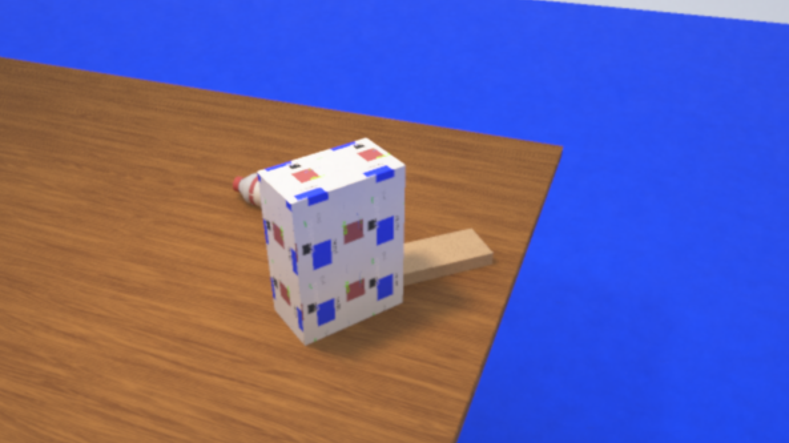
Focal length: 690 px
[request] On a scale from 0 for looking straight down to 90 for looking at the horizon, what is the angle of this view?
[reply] 57 degrees.
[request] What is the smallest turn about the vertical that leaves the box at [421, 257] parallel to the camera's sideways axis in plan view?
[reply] 22 degrees.
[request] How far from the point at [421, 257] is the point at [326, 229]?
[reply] 27 cm.
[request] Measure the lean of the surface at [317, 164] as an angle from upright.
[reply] 90 degrees.
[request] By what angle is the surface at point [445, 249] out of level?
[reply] 0 degrees.
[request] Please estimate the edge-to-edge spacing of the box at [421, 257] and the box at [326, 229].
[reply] 2 cm.
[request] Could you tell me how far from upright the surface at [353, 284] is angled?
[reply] 0 degrees.
